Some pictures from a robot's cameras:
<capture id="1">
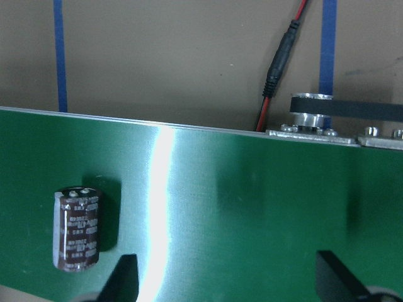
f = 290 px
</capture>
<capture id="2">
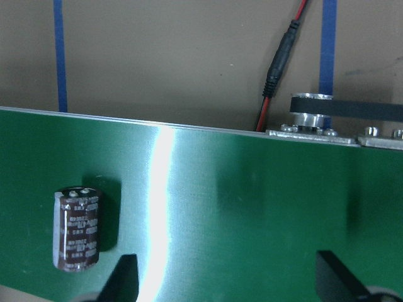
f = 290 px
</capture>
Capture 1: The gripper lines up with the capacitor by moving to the left.
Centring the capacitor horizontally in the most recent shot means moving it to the right.
